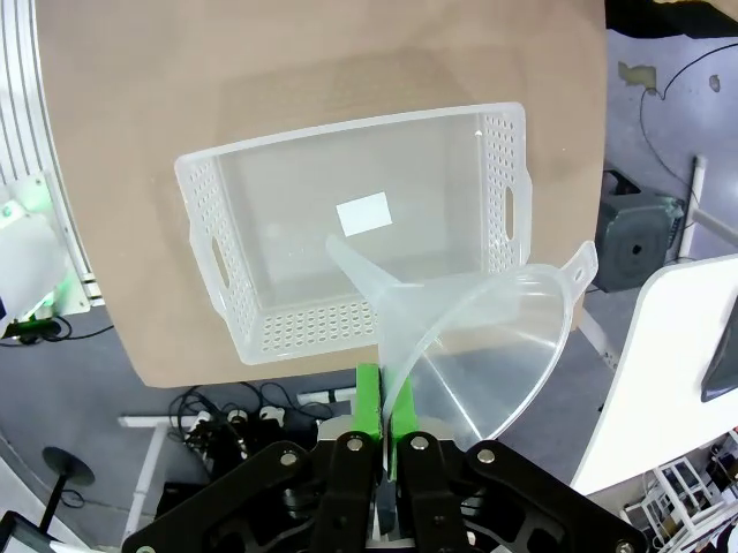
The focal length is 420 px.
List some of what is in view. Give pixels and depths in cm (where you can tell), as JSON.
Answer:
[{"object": "white label", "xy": [363, 214], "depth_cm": 41.7}, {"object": "clear plastic funnel", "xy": [484, 335]}]

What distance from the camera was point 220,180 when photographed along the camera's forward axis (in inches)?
15.04

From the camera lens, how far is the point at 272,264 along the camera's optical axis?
17.02 inches

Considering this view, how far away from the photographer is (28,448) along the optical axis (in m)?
1.796

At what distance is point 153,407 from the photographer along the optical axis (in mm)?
1696

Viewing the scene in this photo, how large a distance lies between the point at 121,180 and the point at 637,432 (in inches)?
38.09

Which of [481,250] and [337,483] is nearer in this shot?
[337,483]

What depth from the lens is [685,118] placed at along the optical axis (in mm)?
1261

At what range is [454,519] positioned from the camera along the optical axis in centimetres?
7.5

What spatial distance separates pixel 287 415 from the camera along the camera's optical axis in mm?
1708

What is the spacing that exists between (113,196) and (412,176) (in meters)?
0.311

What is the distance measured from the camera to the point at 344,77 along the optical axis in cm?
35.0

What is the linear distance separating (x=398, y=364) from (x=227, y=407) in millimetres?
1779

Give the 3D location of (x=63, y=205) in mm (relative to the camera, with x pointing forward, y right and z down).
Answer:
(489, -450, -112)

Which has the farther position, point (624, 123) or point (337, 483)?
point (624, 123)

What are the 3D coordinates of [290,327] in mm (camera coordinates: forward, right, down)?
(433, -86, 48)

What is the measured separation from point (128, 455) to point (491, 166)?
7.530 ft

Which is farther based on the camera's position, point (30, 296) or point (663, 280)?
point (663, 280)
